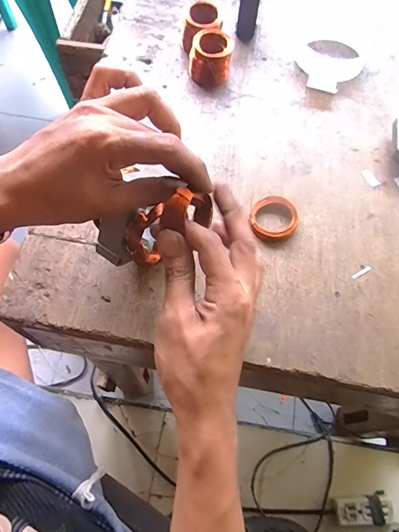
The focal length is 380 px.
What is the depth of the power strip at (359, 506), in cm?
70.9
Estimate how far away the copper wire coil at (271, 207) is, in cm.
40.4
